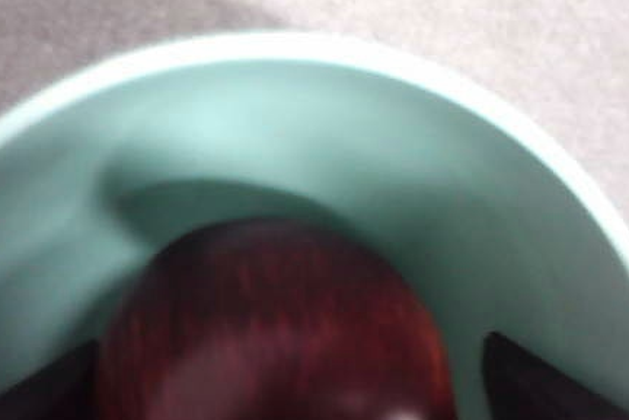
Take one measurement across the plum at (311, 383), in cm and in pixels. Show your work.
Real span ≈ 5.3 cm
Opposite edges: (96, 383), (452, 383)
Span in pixels = 452 − 96 = 356 px
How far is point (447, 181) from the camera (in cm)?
12.1
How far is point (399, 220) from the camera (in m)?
0.137
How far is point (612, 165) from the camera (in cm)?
16.0
